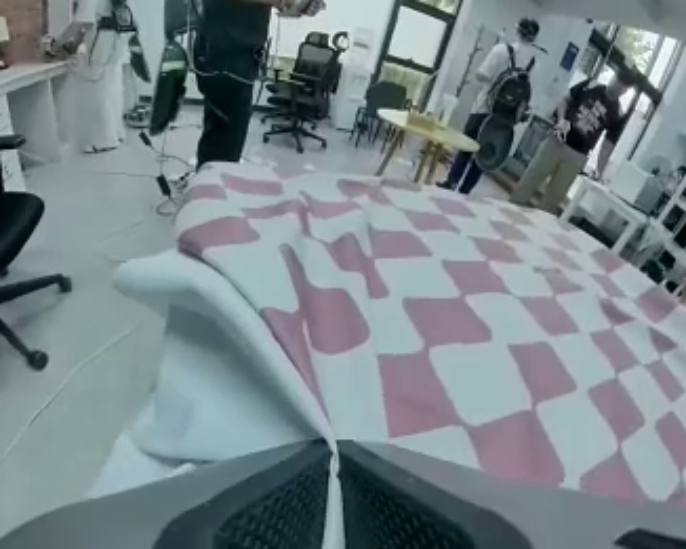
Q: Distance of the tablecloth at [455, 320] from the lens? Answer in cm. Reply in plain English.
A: The range from the camera to the tablecloth at [455, 320] is 33.0 centimetres.
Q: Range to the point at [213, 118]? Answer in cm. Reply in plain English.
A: The point at [213, 118] has a depth from the camera of 134.5 centimetres.
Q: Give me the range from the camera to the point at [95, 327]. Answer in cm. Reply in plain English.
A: Measured from the camera, the point at [95, 327] is 115.2 centimetres away.
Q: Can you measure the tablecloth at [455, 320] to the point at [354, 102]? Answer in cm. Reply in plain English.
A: Taking depth into account, the tablecloth at [455, 320] and the point at [354, 102] are 494.6 centimetres apart.
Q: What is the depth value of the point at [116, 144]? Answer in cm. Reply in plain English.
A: The point at [116, 144] lies at roughly 254.5 centimetres from the camera.
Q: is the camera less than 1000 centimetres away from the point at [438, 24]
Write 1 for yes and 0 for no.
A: 1
